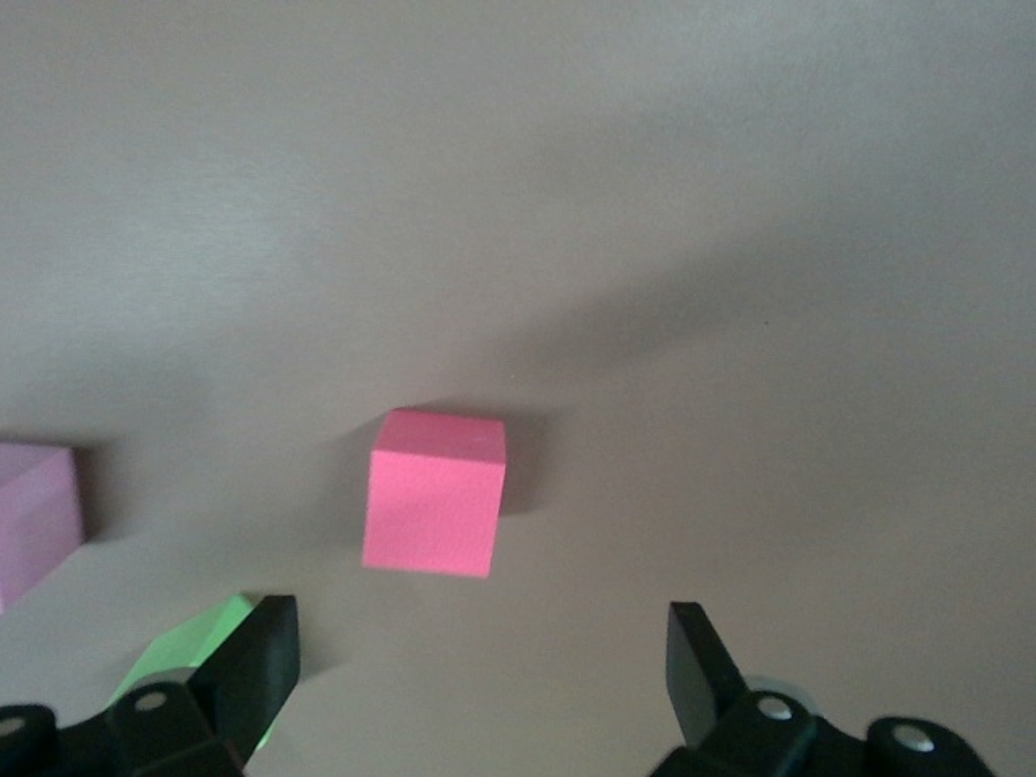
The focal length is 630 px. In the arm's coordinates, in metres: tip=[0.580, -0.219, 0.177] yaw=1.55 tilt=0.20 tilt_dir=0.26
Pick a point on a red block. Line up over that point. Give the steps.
Red block: at (434, 491)
Going straight down, the gripper lands at: (483, 447)
Error right in the image ≈ -0.023 m
Error up in the image ≈ -0.016 m
Image right, in the arm's axes = (cos(yaw), sin(yaw)) = (cos(1.55), sin(1.55)) = (0.021, 1.000)
Image up, in the arm's axes = (-sin(yaw), cos(yaw)) = (-1.000, 0.021)
Move = error right × image right + error up × image up = -0.023 × (0.021, 1.000) + (-0.016) × (-1.000, 0.021) = (0.016, -0.023) m
Target = tip + move = (0.580, -0.219) + (0.016, -0.023) = (0.596, -0.242) m
Length of the move = √(0.016² + (-0.023)²) = 0.028 m
Lined up to begin with (within 0.02 m)? 0.028 ≥ 0.02, so no
